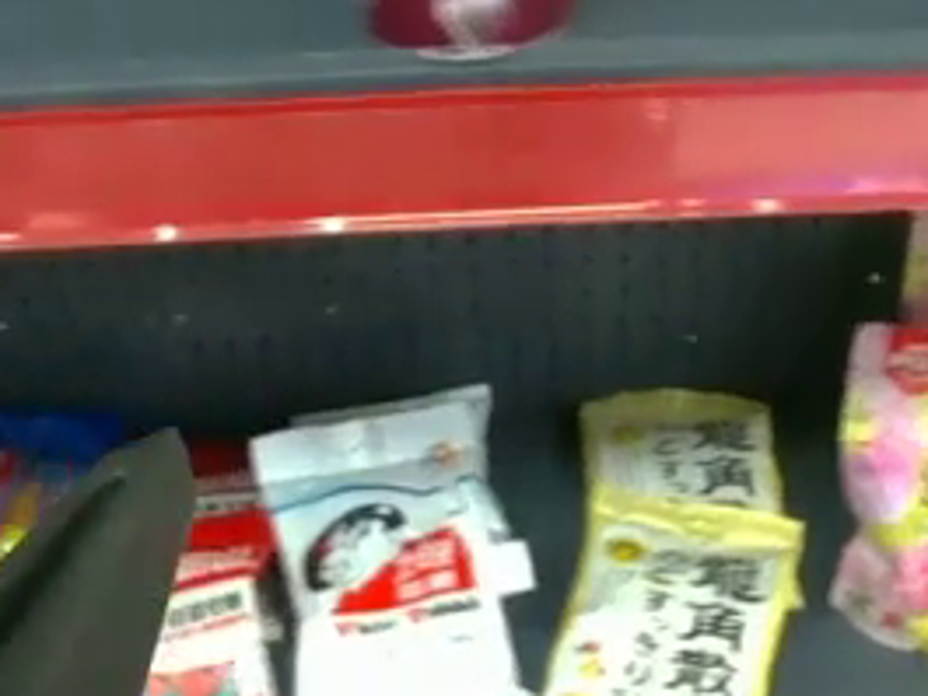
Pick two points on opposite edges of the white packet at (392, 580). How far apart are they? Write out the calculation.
Physical span ≈ 11.6 cm
Edge pixels: (291, 600), (484, 563)
Span in the image = √((484 - 291)² + (600 - 563)²) = 197 px
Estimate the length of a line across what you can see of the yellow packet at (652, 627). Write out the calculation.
Physical span ≈ 12.5 cm
Edge pixels: (567, 611), (777, 652)
Span in the image = √((777 - 567)² + (652 - 611)²) = 214 px
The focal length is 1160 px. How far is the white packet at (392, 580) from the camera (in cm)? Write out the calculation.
Distance = focal length × physical span / span in the image = 1160 × 11.6 / 197 = 68.3 cm
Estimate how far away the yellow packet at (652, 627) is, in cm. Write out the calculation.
Distance = focal length × physical span / span in the image = 1160 × 12.5 / 214 = 67.8 cm
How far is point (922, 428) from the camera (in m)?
0.61
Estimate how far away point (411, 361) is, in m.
0.80
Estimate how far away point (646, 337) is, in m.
0.80
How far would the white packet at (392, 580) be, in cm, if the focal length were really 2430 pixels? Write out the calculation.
Distance = focal length × physical span / span in the image = 2430 × 11.6 / 197 = 143.1 cm
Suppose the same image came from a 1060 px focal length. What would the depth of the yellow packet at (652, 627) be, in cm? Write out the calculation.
Distance = focal length × physical span / span in the image = 1060 × 12.5 / 214 = 61.9 cm
